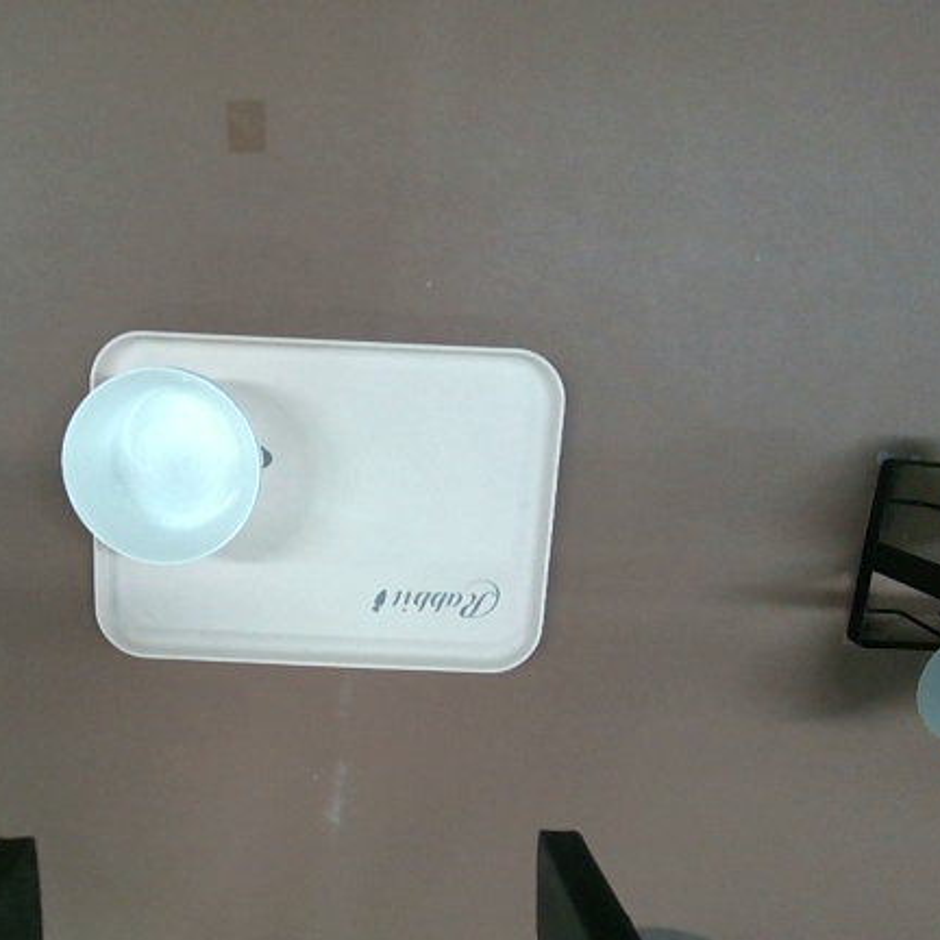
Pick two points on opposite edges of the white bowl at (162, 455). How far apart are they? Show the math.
Actual size ≈ 11.9 cm
Edges: (161, 368), (161, 562)
Size in the image = 562 - 368 = 194 px
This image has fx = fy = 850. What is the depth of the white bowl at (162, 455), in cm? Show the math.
Depth = focal length · actual size / size in the image = 850 · 11.9 / 194 = 52.1 cm
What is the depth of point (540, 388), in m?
0.55
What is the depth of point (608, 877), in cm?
63.1
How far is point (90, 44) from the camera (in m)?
0.51
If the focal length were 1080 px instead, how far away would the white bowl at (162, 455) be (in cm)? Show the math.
Depth = focal length · actual size / size in the image = 1080 · 11.9 / 194 = 66.2 cm
